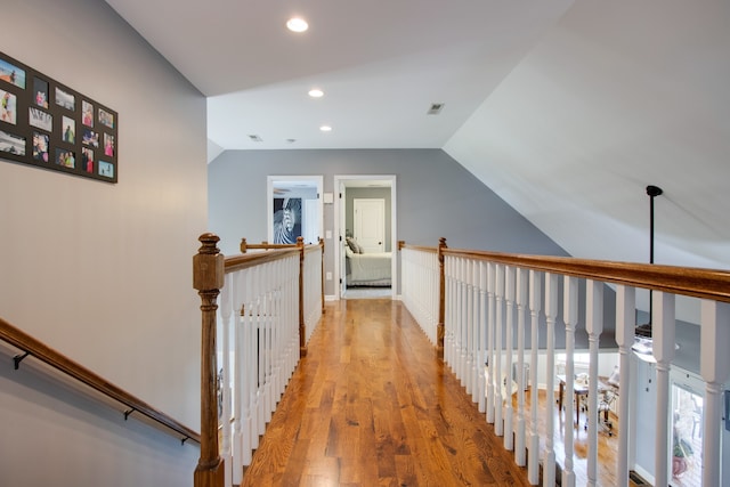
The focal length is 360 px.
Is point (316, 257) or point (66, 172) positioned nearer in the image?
point (66, 172)

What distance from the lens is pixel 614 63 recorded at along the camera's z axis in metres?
2.31

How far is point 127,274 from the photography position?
2.29 metres

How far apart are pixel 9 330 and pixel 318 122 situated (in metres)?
3.61

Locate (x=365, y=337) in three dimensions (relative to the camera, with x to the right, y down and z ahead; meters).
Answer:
(0.01, 0.93, 3.54)

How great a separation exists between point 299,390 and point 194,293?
1444 millimetres

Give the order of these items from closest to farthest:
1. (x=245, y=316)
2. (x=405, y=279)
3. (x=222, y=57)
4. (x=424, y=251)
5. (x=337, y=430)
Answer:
(x=245, y=316), (x=337, y=430), (x=222, y=57), (x=424, y=251), (x=405, y=279)

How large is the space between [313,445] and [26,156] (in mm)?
1869

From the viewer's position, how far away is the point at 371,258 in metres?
7.33

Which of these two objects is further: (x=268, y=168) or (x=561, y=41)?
(x=268, y=168)

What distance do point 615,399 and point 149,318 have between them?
6.80 metres

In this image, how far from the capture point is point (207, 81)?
3.15 metres

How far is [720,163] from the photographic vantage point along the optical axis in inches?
97.3

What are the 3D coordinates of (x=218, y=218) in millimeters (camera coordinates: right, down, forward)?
(-2369, -406, 5758)

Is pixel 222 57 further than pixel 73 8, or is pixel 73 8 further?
pixel 222 57

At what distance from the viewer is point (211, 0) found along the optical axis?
2.05m

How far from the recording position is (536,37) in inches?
98.0

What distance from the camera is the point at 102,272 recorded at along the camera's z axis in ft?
6.83

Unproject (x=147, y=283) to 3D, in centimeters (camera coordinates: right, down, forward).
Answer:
(-153, 28, 250)

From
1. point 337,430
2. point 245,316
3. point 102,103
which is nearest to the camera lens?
point 245,316

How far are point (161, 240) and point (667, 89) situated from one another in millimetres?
3598

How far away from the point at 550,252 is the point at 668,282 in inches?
216

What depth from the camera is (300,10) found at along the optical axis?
217cm
